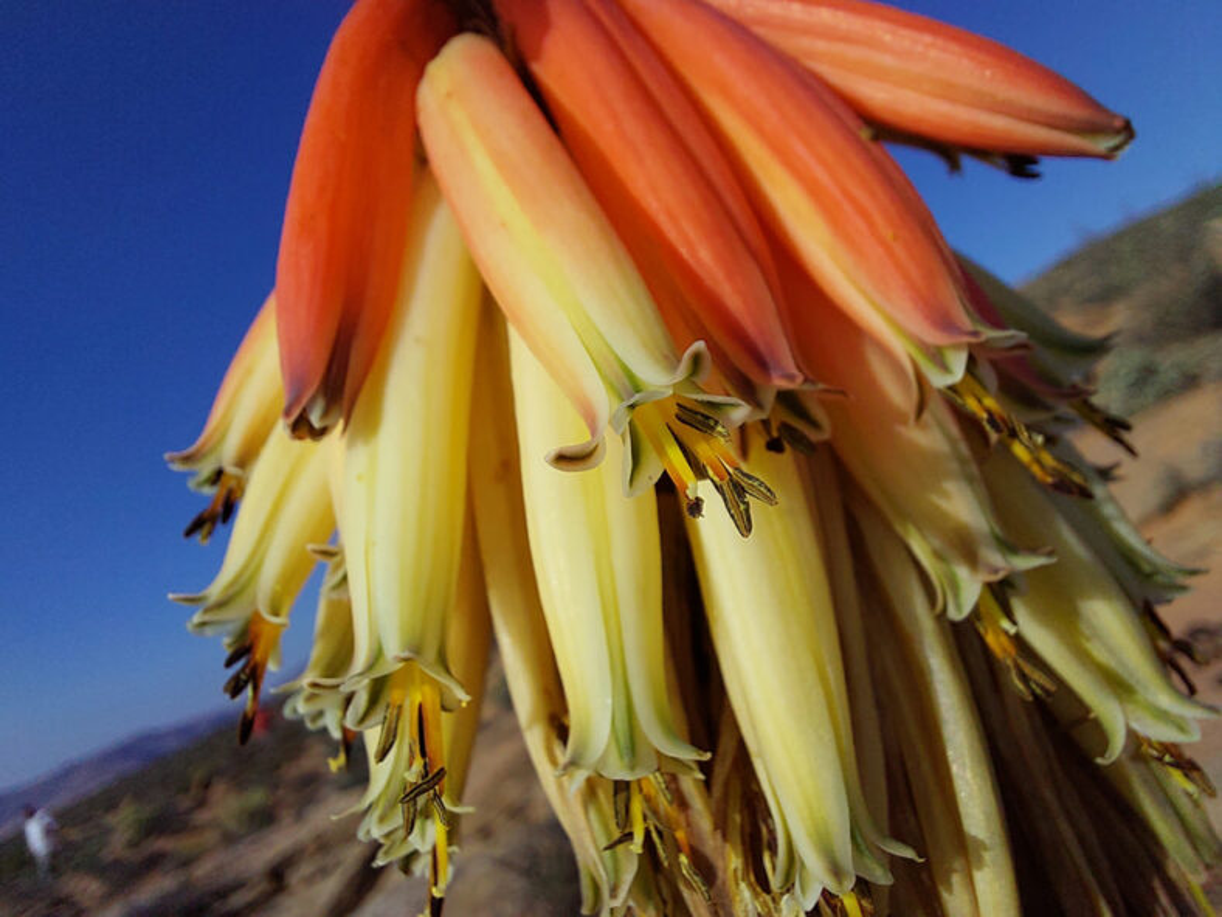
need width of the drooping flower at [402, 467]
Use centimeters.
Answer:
Just about 0.7 cm.
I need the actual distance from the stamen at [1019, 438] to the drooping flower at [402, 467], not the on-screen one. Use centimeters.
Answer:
It's about 4.0 cm.
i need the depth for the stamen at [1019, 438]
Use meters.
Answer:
It's about 0.058 m away.
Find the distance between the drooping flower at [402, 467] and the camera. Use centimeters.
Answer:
5.5 cm or so.
